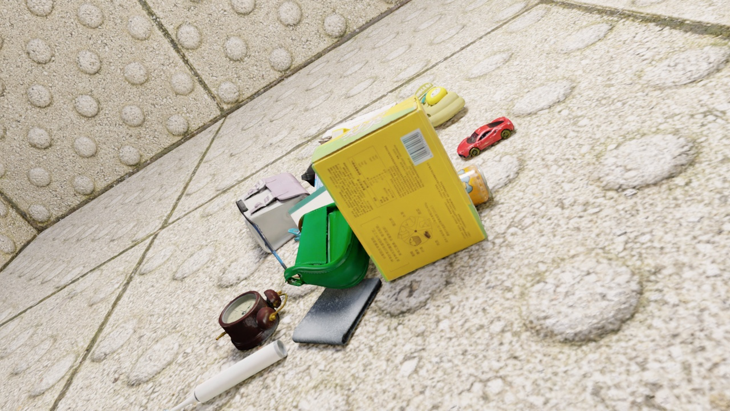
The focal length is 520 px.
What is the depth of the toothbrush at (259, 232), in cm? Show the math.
Edge pixels: (237, 200), (284, 269)
Physical size across the view ~ 15.5 cm
Size in the image = sqrt((284 - 237)**2 + (269 - 200)**2) = 83 px
Distance from the camera = focal length * physical size / size in the image = 520 * 15.5 / 83 = 97.1 cm
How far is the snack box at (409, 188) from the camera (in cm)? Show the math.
Edge pixels: (362, 125), (435, 261)
Physical size across the view ~ 20.9 cm
Size in the image = sqrt((435 - 362)**2 + (261 - 125)**2) = 154 px
Distance from the camera = focal length * physical size / size in the image = 520 * 20.9 / 154 = 70.6 cm
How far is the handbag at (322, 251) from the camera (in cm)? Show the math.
Edge pixels: (331, 203), (331, 288)
Physical size across the view ~ 12.7 cm
Size in the image = 288 - 203 = 85 px
Distance from the camera = focal length * physical size / size in the image = 520 * 12.7 / 85 = 77.7 cm
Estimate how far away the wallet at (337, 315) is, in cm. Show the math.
Edge pixels: (293, 340), (380, 280)
Physical size across the view ~ 14.9 cm
Size in the image = sqrt((380 - 293)**2 + (340 - 280)**2) = 106 px
Distance from the camera = focal length * physical size / size in the image = 520 * 14.9 / 106 = 73.1 cm
